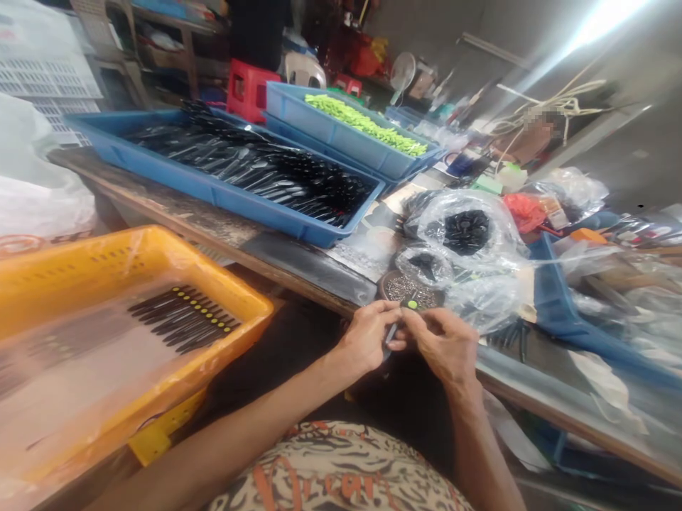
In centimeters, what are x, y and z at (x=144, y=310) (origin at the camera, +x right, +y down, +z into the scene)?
(-46.8, 17.5, 56.2)

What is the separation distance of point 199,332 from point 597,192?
56.16 inches

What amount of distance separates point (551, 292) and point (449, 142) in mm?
940

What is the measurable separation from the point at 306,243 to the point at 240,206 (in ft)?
0.409

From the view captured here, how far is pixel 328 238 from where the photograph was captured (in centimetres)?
36.5

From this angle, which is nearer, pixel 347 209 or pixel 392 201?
pixel 347 209

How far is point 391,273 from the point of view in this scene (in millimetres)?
384

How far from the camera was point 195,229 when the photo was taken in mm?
345

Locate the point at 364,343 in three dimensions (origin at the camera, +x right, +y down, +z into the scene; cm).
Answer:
(2.6, 12.4, 23.3)

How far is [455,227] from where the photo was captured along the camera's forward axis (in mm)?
496

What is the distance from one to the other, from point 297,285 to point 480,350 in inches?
12.19

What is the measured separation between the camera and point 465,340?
9.18 inches

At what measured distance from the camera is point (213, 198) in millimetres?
357

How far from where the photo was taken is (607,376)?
1.163ft

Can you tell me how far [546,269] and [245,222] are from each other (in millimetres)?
660

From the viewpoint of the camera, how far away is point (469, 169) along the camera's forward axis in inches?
38.90

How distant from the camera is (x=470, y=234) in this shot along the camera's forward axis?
1.583ft

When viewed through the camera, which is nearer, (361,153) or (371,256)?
(371,256)

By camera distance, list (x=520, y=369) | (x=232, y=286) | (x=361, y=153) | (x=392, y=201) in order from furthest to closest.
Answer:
(x=392, y=201) > (x=361, y=153) > (x=232, y=286) > (x=520, y=369)

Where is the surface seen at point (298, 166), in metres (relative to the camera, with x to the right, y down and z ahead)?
(-0.079, -0.224, 0.431)

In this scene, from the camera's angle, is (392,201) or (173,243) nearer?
(173,243)

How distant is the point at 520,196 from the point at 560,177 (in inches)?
6.71

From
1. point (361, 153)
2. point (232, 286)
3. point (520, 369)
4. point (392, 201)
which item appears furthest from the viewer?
point (392, 201)
